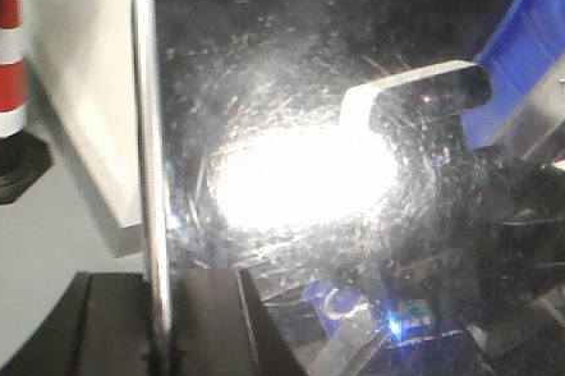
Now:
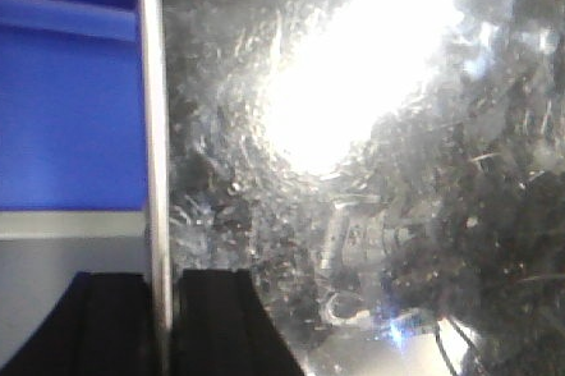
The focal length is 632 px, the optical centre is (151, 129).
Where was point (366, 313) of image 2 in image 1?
[365, 307]
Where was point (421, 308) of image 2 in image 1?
[420, 300]
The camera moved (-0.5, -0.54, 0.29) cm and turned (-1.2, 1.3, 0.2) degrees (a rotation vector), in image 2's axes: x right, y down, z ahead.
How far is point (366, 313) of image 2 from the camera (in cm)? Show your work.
Match in image 1: (365, 307)
Lens distortion: small
Corrected for the turn = (365, 307) rotated by (1.2, -1.3, -0.2) degrees = (349, 291)
Disparity in y = 291 − 313 = -22 px
Pixels from centre = 291 − 129 = 162 px
Depth = (focal length × move down − pixels from centre × move ahead) ÷ disparity = (632 × (-0.54) − 162 × 0.29) ÷ (-22) = (-341.28 − 46.98) ÷ (-22) = -388.26 ÷ (-22) = 17.6 cm
